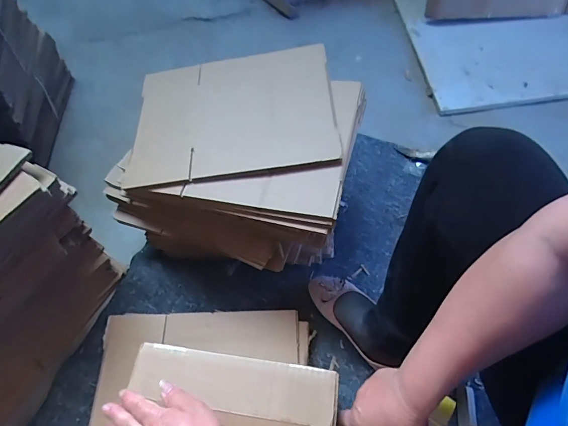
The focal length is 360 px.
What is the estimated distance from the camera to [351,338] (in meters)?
0.667

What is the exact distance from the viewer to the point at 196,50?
124.3 centimetres

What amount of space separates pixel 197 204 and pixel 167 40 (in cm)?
92.8

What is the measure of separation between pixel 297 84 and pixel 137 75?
74.0cm

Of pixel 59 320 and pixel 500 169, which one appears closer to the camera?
pixel 500 169

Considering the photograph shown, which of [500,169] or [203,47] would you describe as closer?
[500,169]

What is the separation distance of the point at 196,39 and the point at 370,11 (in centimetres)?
62.1

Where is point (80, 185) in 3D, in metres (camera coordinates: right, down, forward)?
(-0.562, -0.075, 1.002)

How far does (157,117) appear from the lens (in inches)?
27.54

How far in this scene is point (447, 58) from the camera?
106.9cm

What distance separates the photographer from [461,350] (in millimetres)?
339

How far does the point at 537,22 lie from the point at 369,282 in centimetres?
94.3

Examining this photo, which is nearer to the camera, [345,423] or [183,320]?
[345,423]

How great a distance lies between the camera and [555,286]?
0.300 m

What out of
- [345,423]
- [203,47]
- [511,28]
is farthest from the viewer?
[203,47]

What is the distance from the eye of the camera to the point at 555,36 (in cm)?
105.2

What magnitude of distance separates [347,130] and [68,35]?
1.223m

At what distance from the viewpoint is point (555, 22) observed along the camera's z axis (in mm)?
1046

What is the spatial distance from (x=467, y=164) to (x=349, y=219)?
424mm

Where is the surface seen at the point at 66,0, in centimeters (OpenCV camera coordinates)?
(-82.7, -80.9, 138.2)

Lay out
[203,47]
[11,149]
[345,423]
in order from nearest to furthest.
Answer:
1. [345,423]
2. [11,149]
3. [203,47]

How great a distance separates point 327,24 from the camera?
123.2cm

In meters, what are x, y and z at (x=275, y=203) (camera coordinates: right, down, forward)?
(-0.014, -0.015, 0.603)
